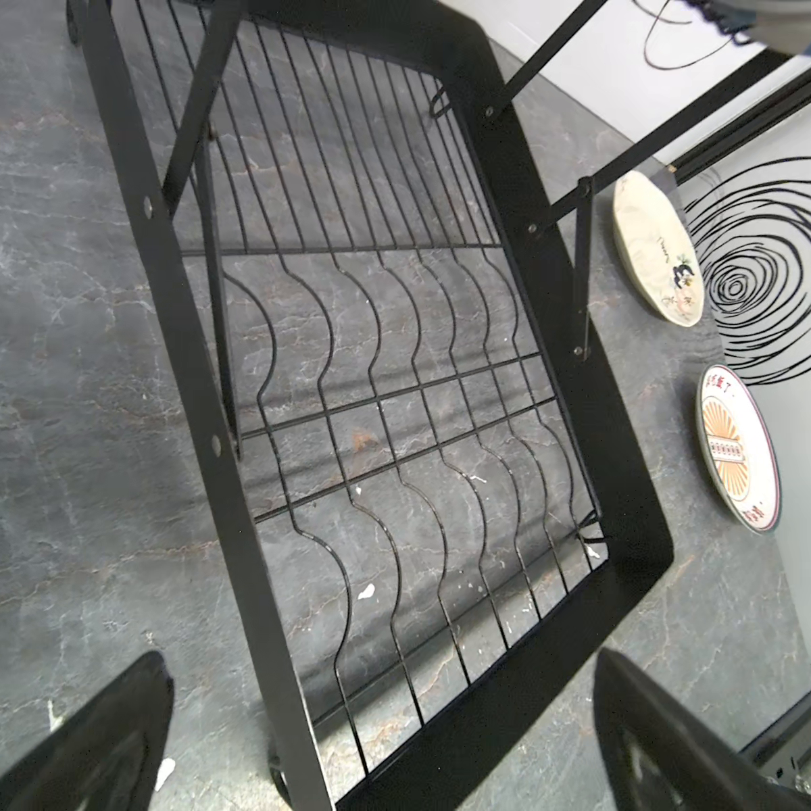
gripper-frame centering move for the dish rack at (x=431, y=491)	right 1.3 inches, down 3.6 inches
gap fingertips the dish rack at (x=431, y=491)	8.2 inches
